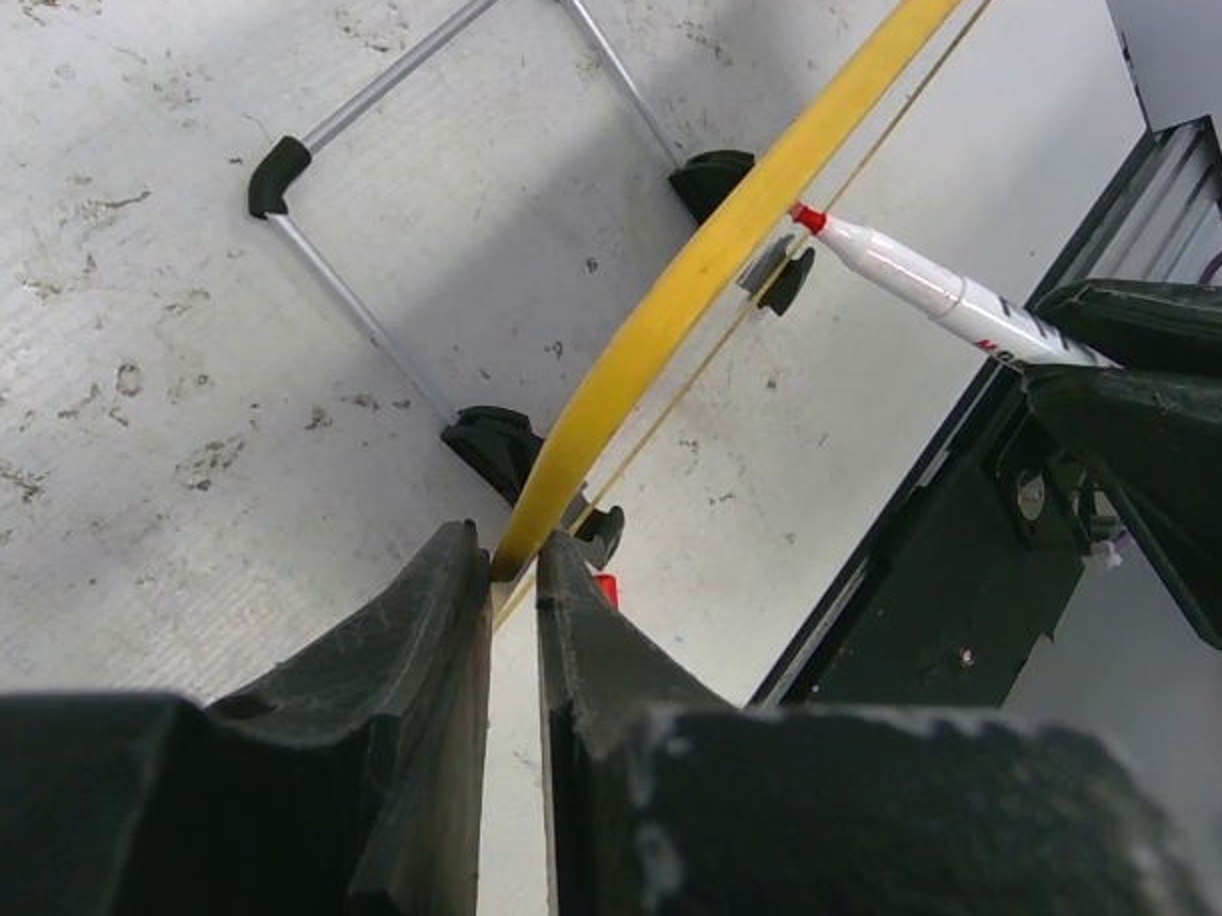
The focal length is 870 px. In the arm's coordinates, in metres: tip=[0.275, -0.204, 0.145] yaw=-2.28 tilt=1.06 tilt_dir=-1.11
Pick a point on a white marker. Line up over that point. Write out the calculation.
White marker: at (959, 305)
Going straight down, the gripper lands at: (270, 518)
Gap right in the image: about 0.071 m
Gap up in the image: about 0.044 m
Image right, in the arm's axes = (cos(yaw), sin(yaw)) = (cos(-2.28), sin(-2.28)) = (-0.651, -0.759)
Image up, in the arm's axes = (-sin(yaw), cos(yaw)) = (0.759, -0.651)
Move = gap right * image right + gap up * image up = 0.071 * (-0.651, -0.759) + 0.044 * (0.759, -0.651) = (-0.013, -0.083) m
New position = tip + move = (0.275, -0.204) + (-0.013, -0.083) = (0.262, -0.287) m
Length of the move = sqrt((-0.013)^2 + (-0.083)^2) = 0.084 m
Already lined up (within 0.02 m)? 0.084 >= 0.02, so no
